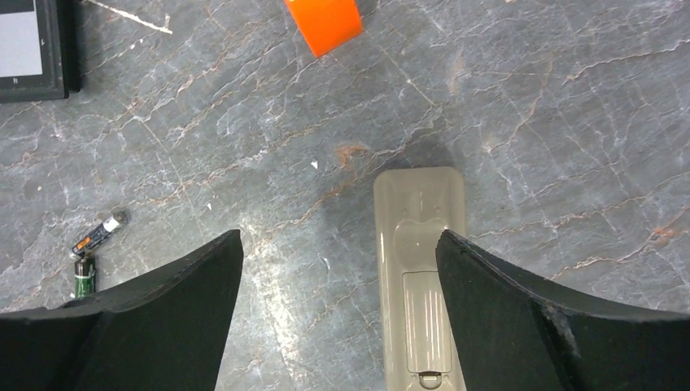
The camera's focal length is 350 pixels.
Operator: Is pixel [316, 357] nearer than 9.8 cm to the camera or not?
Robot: No
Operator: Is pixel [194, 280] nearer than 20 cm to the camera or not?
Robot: Yes
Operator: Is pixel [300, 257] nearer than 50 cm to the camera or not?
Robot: Yes
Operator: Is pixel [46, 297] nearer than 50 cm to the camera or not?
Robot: Yes
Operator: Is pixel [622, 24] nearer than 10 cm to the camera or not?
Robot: No
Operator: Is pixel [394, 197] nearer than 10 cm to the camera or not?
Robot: No
